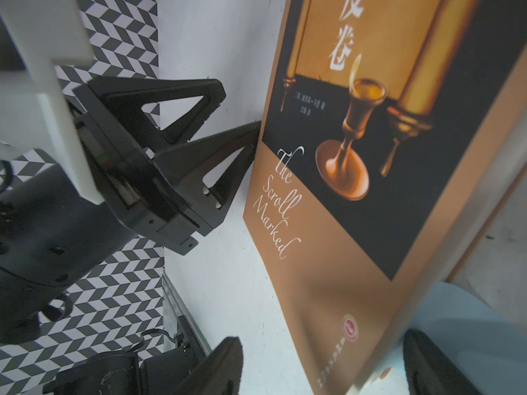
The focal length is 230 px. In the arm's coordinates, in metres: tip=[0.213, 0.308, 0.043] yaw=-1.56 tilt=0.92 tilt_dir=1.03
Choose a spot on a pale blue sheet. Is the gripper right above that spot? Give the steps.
Pale blue sheet: pixel (476, 335)
Where the gripper would land: (297, 338)
Offset right in the image ≈ 0.052 m
Offset up in the image ≈ 0.010 m
Image right, in the arm's axes = (cos(yaw), sin(yaw)) = (cos(-1.56), sin(-1.56)) = (0.011, -1.000)
Image up, in the arm's axes = (-sin(yaw), cos(yaw)) = (1.000, 0.011)
Move = offset right · image right + offset up · image up = 0.052 · (0.011, -1.000) + 0.010 · (1.000, 0.011) = (0.011, -0.052) m
Goal = tip + move = (0.213, 0.308) + (0.011, -0.052) = (0.224, 0.256) m
Distance to move = √(0.011² + (-0.052)²) = 0.053 m
Lined up (within 0.02 m)? 0.053 ≥ 0.02, so no
